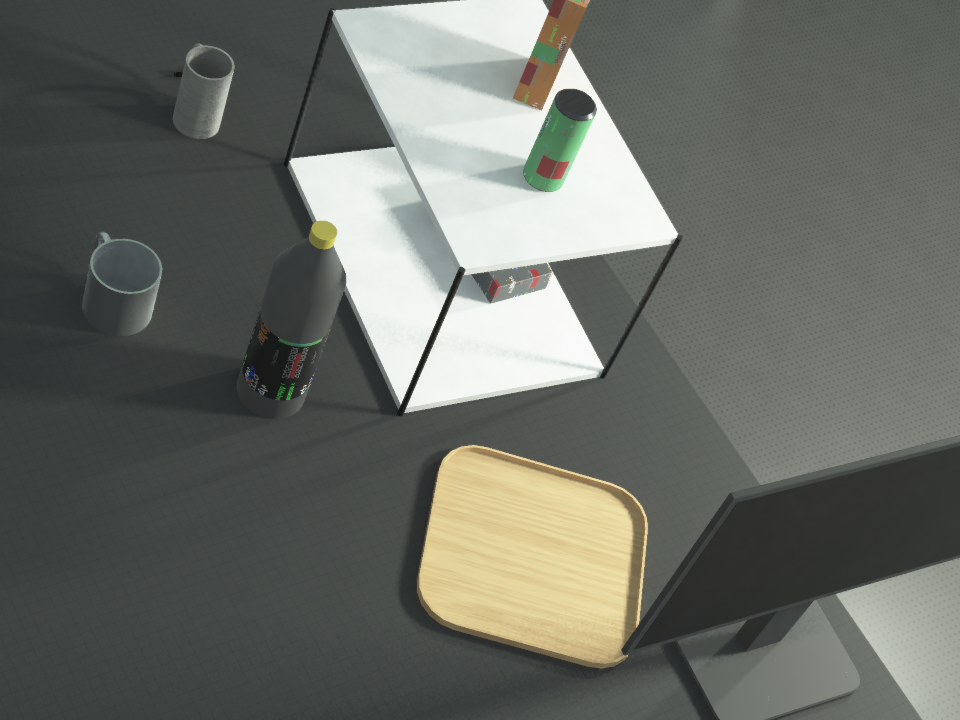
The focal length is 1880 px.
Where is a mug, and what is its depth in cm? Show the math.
Pixel: (203, 91)
Edges: (191, 137), (214, 47)
Size in pixels = √((214 - 191)² + (137 - 47)²) = 93 px
Physical size ≈ 12.8 cm
Depth = focal length × physical size / size in pixels = 1880 × 12.8 / 93 = 258.8 cm
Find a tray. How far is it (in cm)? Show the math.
Pixel: (533, 556)
Edges: (427, 526), (641, 585)
Size in pixels = √((641 - 427)² + (585 - 526)²) = 222 px
Physical size ≈ 28.0 cm
Depth = focal length × physical size / size in pixels = 1880 × 28.0 / 222 = 237.1 cm
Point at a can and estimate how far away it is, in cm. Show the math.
Pixel: (559, 139)
Edges: (539, 131), (579, 149)
Size in pixels = √((579 - 539)² + (149 - 131)²) = 44 px
Physical size ≈ 5.3 cm
Depth = focal length × physical size / size in pixels = 1880 × 5.3 / 44 = 226.5 cm
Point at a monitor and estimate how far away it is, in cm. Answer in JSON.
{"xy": [794, 567], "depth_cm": 211.1}
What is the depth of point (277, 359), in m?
2.255
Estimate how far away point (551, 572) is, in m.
2.319
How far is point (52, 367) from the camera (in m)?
2.298
